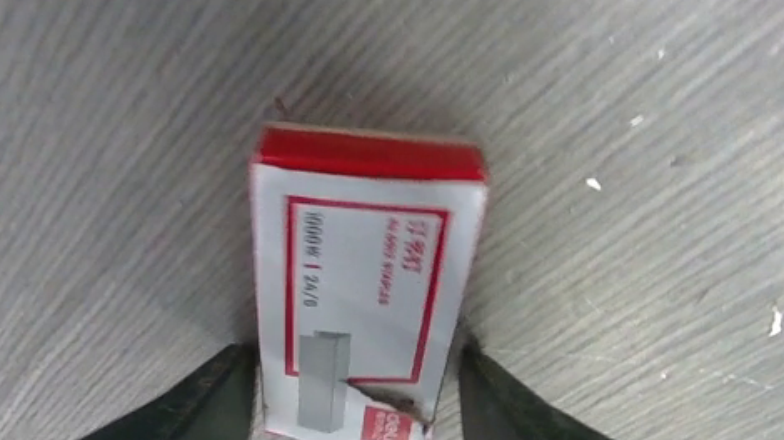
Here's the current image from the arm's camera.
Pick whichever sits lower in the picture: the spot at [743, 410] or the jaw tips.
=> the spot at [743, 410]
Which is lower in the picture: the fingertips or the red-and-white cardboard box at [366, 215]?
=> the fingertips
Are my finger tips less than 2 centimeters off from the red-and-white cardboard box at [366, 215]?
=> no
